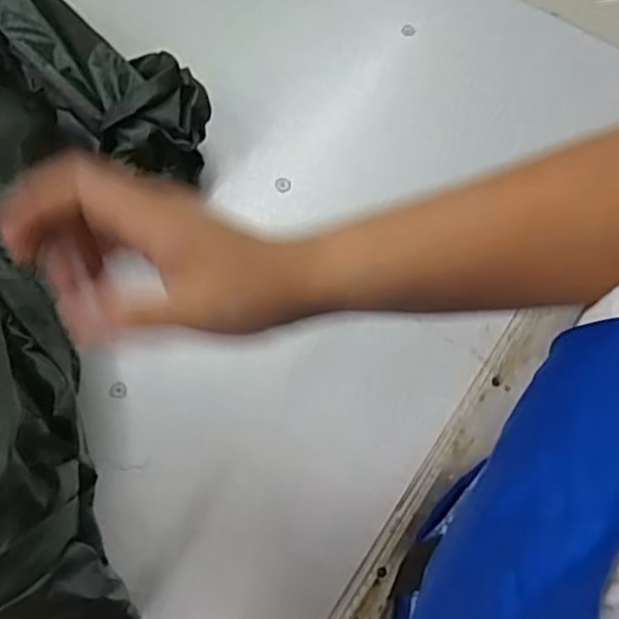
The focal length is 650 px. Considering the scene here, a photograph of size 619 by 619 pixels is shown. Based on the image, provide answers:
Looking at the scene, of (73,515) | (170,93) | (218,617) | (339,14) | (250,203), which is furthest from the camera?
(339,14)

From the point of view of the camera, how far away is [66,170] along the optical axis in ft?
0.872

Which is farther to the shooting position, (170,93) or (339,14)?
(339,14)

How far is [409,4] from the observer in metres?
0.737

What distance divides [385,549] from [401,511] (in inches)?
1.26

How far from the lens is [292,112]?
2.204 ft

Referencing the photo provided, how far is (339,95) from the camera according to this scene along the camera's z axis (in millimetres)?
690

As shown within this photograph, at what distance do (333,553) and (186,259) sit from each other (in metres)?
0.329

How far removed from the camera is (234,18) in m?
0.690

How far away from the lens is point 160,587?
0.478m

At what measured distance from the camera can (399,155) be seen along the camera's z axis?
2.244 feet

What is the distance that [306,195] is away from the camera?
632mm

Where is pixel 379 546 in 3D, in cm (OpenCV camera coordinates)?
(5.2, 18.4, 50.7)

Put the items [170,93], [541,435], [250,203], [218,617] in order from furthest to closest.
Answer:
[250,203], [170,93], [218,617], [541,435]

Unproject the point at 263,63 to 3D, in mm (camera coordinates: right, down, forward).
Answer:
(-50, -251, 678)

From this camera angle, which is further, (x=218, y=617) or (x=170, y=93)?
(x=170, y=93)

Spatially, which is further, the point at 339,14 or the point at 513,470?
the point at 339,14

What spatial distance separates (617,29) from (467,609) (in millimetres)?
748

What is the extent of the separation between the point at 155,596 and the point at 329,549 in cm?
13.8

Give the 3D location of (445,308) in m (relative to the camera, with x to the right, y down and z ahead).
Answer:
(0.070, 0.000, 0.350)

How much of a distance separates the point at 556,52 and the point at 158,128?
0.456m

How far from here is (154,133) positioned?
0.547 m
